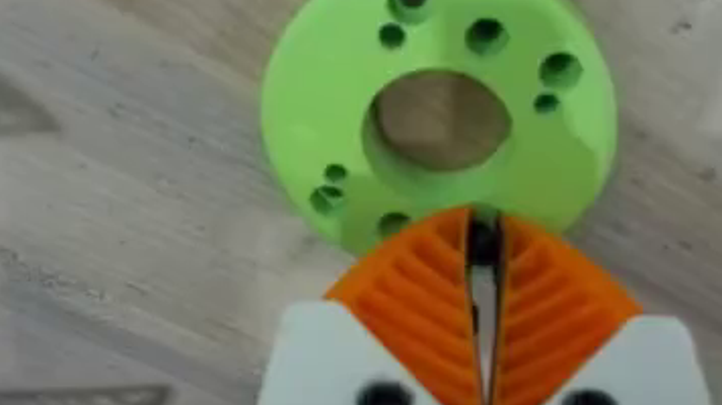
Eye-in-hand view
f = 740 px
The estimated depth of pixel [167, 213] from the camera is 23.2 centimeters.
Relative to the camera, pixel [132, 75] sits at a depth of 21.1 centimeters.
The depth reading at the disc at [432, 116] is 20.2 centimeters.
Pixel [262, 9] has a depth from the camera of 19.6 centimeters.
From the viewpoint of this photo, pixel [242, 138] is 21.6 centimeters away.
